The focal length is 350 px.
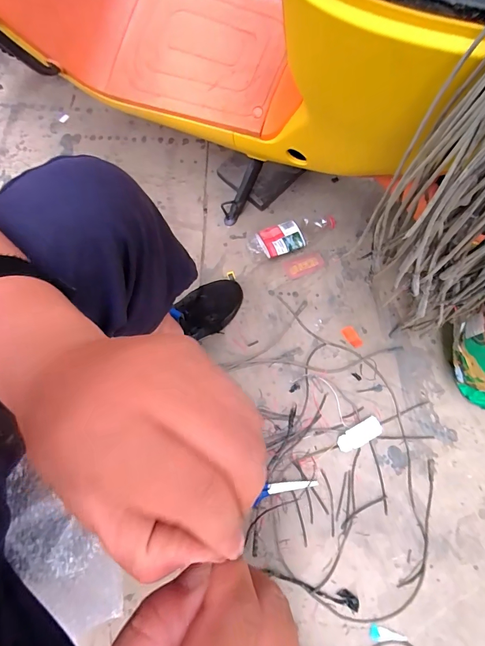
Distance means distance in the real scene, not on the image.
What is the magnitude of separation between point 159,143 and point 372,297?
2.220ft

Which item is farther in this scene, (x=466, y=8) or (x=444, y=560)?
(x=444, y=560)

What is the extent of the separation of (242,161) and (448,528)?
34.62 inches

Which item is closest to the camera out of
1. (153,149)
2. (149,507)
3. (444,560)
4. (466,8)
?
(149,507)

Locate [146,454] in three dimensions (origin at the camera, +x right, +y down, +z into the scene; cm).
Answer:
(-2.9, 4.0, 10.7)

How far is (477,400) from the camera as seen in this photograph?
2.268ft

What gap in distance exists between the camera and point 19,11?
1.863 feet

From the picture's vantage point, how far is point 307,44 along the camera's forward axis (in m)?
0.397

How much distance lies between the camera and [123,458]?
0.106 m

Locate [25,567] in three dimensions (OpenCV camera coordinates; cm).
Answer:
(-25.8, 29.2, 41.8)

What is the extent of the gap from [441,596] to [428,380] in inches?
14.76

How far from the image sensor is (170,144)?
36.26 inches

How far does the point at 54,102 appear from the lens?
1.020 meters

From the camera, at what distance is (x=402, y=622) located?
59.7 centimetres

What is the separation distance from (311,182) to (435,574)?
85.0cm

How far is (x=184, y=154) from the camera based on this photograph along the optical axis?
2.985 ft

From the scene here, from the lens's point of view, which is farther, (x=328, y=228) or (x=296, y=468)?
(x=328, y=228)

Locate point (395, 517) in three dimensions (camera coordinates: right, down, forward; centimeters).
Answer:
(28.1, 35.8, 64.3)

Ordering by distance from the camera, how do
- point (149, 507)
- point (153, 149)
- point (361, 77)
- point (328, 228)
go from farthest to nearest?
1. point (153, 149)
2. point (328, 228)
3. point (361, 77)
4. point (149, 507)

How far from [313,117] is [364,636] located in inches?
33.28

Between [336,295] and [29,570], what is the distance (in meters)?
0.688

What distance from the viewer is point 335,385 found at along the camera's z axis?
0.720 metres

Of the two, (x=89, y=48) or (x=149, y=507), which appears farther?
(x=89, y=48)
